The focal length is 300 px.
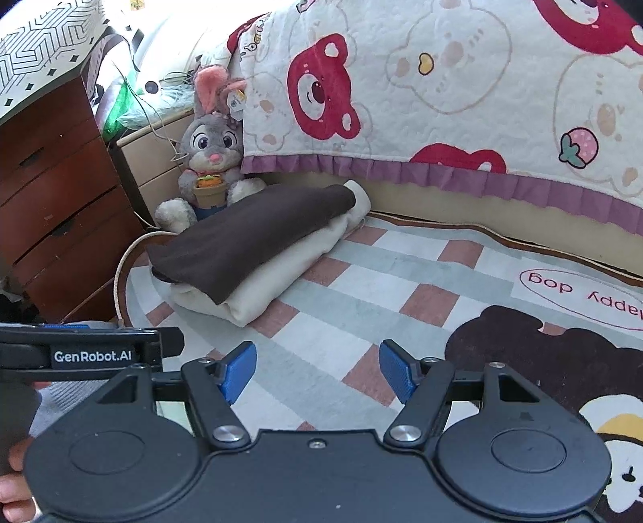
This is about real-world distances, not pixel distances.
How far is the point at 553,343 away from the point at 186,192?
90.8 cm

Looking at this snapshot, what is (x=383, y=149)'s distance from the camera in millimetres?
550

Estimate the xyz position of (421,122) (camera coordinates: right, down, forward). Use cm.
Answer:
(19.5, -28.2, 46.3)

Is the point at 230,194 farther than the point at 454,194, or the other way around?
the point at 230,194

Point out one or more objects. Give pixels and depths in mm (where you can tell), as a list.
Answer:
- plush rabbit [209,161]: 749 mm
- bear-print quilt [462,89]: 374 mm
- brown wooden dresser [52,209]

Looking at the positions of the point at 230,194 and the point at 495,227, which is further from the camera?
the point at 230,194

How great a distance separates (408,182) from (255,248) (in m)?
0.338

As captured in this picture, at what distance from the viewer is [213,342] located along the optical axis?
0.452 metres

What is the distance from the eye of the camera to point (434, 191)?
0.537 metres

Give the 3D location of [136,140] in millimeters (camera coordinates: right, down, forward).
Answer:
(-573, -432, 739)

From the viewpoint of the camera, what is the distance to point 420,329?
37.3 cm

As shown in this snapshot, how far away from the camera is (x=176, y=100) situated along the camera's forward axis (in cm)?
80.3

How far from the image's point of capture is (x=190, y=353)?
17.40 inches

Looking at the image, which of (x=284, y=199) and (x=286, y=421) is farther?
(x=284, y=199)

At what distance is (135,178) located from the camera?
78.3cm

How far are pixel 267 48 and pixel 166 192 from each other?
561 millimetres

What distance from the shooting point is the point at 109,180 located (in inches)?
21.32

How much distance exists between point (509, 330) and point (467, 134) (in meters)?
0.330
